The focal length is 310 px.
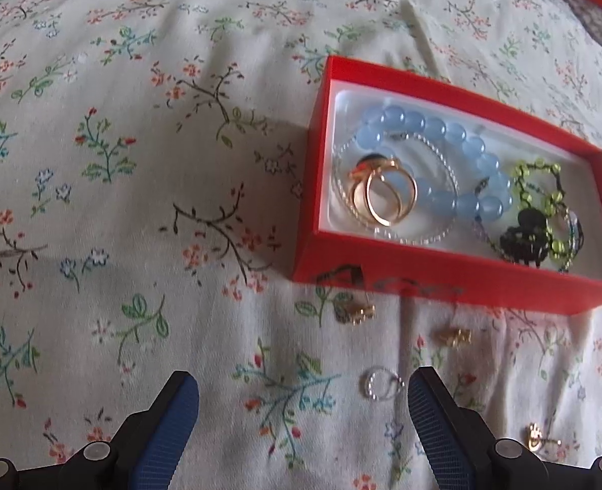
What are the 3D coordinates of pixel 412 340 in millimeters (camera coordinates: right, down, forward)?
(55, 46, 171)

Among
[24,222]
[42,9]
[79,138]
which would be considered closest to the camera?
[24,222]

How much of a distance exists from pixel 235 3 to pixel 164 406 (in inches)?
11.26

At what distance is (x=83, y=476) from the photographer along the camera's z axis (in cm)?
5.8

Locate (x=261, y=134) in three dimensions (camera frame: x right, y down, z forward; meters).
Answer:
(-0.021, -0.059, 0.193)

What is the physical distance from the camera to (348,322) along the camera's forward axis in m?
0.168

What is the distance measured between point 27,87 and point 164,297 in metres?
0.171

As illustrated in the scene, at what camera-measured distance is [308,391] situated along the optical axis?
0.495ft

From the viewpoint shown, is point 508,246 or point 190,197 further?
point 190,197

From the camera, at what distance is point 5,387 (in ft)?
0.378

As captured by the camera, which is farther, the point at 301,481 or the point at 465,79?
the point at 465,79

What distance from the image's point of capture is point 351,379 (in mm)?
157

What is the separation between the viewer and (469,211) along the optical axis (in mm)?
152

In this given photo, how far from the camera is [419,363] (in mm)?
168

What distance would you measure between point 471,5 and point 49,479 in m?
0.471

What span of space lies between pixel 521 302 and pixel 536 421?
2.73 inches

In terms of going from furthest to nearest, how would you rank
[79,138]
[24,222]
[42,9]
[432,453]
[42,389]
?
[42,9] > [79,138] > [24,222] > [42,389] > [432,453]

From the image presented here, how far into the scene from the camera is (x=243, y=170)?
18.2cm

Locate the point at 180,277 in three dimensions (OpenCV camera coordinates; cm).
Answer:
(-5.2, 1.4, 15.4)

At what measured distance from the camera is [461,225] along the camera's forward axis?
152 millimetres

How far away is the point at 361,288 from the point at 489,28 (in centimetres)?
34.7

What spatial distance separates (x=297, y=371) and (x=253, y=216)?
7.4cm

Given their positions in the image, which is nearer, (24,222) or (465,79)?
(24,222)
